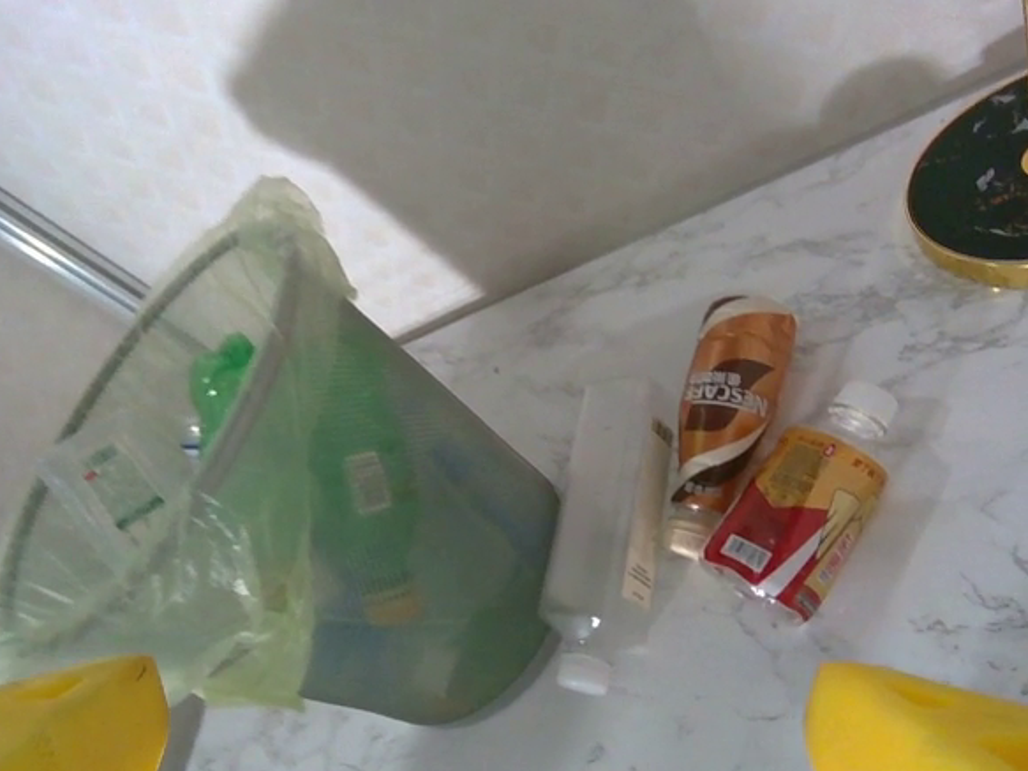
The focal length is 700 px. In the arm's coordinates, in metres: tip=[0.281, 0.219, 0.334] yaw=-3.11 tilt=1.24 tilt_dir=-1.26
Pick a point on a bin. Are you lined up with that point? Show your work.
Bin: at (431, 584)
Where the gripper would land if lowered vertically: below the image
Error right in the image ≈ -0.195 m
Error up in the image ≈ 0.159 m
Image right, in the arm's axes = (cos(yaw), sin(yaw)) = (cos(-3.11), sin(-3.11)) = (-1.000, -0.032)
Image up, in the arm's axes = (-sin(yaw), cos(yaw)) = (0.032, -1.000)
Move = error right × image right + error up × image up = -0.195 × (-1.000, -0.032) + 0.159 × (0.032, -1.000) = (0.200, -0.153) m
New position = tip + move = (0.281, 0.219) + (0.200, -0.153) = (0.481, 0.066) m
Distance to move = √(0.200² + (-0.153)²) = 0.252 m
Lined up (within 0.02 m)? 0.252 ≥ 0.02, so no
